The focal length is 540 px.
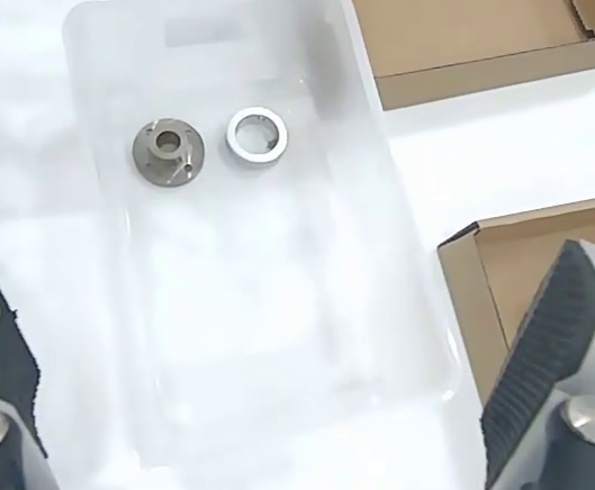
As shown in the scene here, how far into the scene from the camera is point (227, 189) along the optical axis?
1.407ft

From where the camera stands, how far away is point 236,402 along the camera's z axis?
39.6 centimetres

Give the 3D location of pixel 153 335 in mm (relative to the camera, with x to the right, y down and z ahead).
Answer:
(-106, 68, 396)

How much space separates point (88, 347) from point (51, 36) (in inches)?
9.89

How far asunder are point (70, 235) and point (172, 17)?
175 millimetres

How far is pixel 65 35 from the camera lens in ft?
1.139

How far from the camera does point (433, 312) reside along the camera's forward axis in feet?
1.140

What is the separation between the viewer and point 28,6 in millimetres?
429

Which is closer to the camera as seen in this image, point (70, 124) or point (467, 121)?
point (70, 124)

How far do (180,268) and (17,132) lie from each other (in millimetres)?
164

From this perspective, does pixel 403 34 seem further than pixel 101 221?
Yes

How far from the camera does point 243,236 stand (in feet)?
1.388

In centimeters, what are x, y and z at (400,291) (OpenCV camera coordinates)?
(7.2, 3.6, 38.7)

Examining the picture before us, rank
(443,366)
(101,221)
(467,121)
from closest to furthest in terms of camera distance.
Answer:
1. (443,366)
2. (101,221)
3. (467,121)

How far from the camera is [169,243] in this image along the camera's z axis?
41.2 centimetres

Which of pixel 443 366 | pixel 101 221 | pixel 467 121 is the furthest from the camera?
pixel 467 121

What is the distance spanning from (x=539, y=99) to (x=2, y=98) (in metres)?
0.470

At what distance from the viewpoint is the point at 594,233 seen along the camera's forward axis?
0.477m

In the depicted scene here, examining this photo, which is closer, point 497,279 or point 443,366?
point 443,366

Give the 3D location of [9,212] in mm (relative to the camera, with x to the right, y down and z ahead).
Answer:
(-214, -21, 396)

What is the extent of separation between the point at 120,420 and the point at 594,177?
0.456 meters

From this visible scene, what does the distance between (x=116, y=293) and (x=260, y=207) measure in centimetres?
12.5

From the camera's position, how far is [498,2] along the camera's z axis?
521mm
